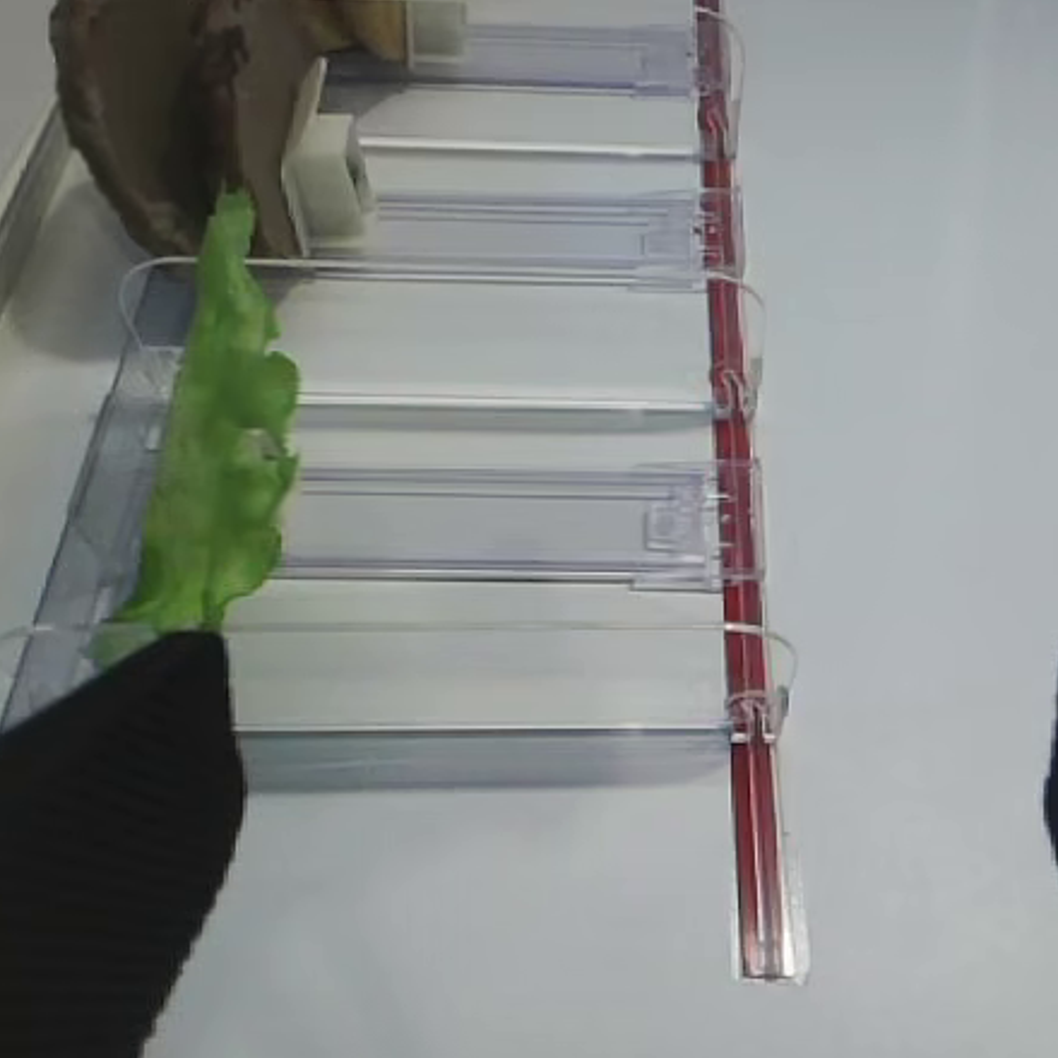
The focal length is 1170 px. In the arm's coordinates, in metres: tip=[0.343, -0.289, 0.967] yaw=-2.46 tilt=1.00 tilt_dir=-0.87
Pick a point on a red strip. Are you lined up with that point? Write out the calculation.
Red strip: pixel (756, 809)
Spot straight below the gripper: (666, 1006)
Offset right in the picture ~ 0.022 m
Offset up in the picture ~ 0.044 m
Picture right, in the arm's axes = (cos(yaw), sin(yaw)) = (cos(-2.46), sin(-2.46)) = (-0.777, -0.630)
Picture up, in the arm's axes = (-sin(yaw), cos(yaw)) = (0.630, -0.777)
Move = offset right * picture right + offset up * picture up = 0.022 * (-0.777, -0.630) + 0.044 * (0.630, -0.777) = (0.011, -0.048) m
Goal = tip + move = (0.343, -0.289) + (0.011, -0.048) = (0.354, -0.337) m
Distance to move = sqrt(0.011**2 + (-0.048)**2) = 0.049 m
Lined up (within 0.02 m)? 0.049 >= 0.02, so no
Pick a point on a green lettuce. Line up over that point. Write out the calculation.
Green lettuce: pixel (227, 467)
Spot straight below the gripper: (666, 1006)
Offset right in the picture ~ -0.089 m
Offset up in the picture ~ 0.087 m
Picture right, in the arm's axes = (cos(yaw), sin(yaw)) = (cos(-2.46), sin(-2.46)) = (-0.777, -0.630)
Picture up, in the arm's axes = (-sin(yaw), cos(yaw)) = (0.630, -0.777)
Move = offset right * picture right + offset up * picture up = -0.089 * (-0.777, -0.630) + 0.087 * (0.630, -0.777) = (0.124, -0.012) m
Goal = tip + move = (0.343, -0.289) + (0.124, -0.012) = (0.467, -0.301) m
Distance to move = sqrt(0.124**2 + (-0.012)**2) = 0.125 m
Already lined up (within 0.02 m)? 0.125 >= 0.02, so no
